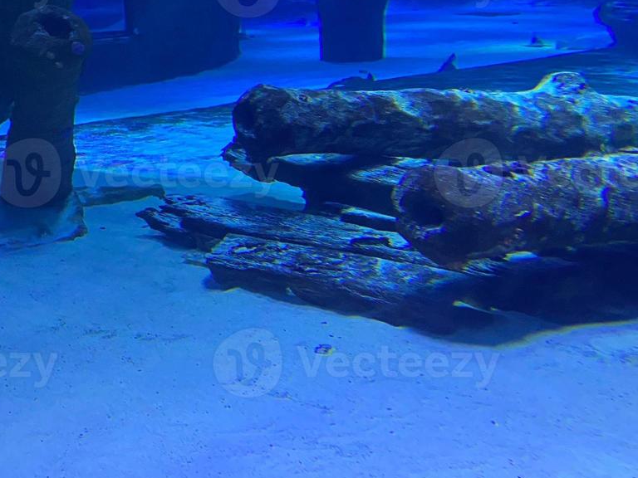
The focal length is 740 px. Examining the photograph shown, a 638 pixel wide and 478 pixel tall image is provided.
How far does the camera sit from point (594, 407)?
3.36 metres

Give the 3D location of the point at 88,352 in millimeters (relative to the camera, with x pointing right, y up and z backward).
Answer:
(-1270, -626, -4005)

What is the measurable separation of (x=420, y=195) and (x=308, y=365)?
104 cm

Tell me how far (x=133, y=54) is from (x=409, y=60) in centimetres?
695

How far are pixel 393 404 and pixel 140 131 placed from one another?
814cm

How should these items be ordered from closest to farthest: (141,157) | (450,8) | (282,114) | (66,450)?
1. (66,450)
2. (282,114)
3. (141,157)
4. (450,8)

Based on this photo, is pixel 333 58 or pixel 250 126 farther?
pixel 333 58

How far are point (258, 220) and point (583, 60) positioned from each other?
13688 millimetres

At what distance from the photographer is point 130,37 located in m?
15.6

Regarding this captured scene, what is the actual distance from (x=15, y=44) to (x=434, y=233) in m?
3.42

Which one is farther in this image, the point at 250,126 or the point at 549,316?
the point at 250,126

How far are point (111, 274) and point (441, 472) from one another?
9.82 ft

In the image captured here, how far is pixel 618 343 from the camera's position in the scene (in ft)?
13.0

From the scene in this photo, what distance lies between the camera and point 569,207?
405 cm

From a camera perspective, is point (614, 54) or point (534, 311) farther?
point (614, 54)

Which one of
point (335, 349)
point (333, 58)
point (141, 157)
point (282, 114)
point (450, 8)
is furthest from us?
point (450, 8)

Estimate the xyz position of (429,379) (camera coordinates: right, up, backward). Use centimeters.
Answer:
(52, -66, -363)

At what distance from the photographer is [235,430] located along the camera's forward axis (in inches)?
127

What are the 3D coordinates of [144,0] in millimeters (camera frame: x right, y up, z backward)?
(-3849, 5271, -15784)

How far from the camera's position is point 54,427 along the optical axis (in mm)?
3254

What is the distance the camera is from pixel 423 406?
3.40 m

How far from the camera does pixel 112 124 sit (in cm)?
1124

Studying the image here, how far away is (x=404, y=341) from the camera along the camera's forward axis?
4033 mm
